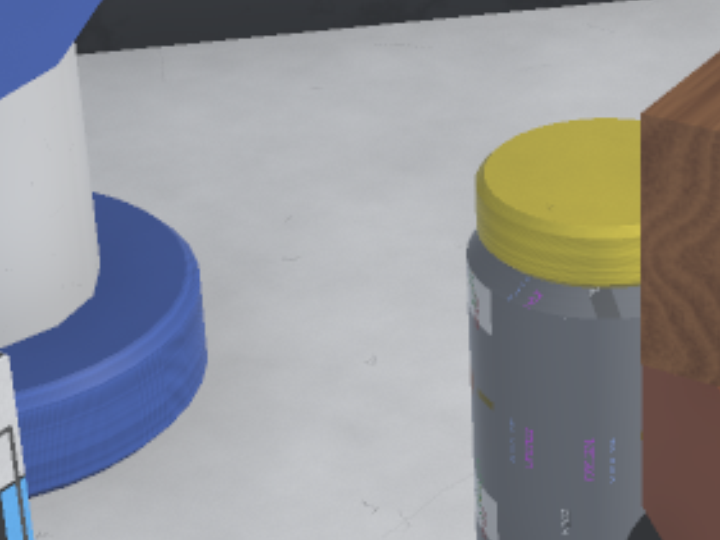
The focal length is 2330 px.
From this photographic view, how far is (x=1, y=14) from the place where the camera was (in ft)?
1.98

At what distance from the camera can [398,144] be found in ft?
2.80

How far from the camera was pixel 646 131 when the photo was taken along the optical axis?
10.12 inches

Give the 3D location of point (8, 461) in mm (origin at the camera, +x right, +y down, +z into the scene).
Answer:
(-55, 30, 375)

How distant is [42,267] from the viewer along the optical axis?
26.31 inches

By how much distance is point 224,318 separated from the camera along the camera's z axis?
748 millimetres

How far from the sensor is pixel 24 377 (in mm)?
655

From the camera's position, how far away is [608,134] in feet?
1.73

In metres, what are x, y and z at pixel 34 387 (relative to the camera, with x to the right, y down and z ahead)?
(-0.089, 0.032, 0.650)

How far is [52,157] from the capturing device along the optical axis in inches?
26.00

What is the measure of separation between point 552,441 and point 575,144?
0.07 m

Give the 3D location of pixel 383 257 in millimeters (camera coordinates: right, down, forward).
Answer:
(8, -4, 778)

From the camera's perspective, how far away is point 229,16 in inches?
37.05
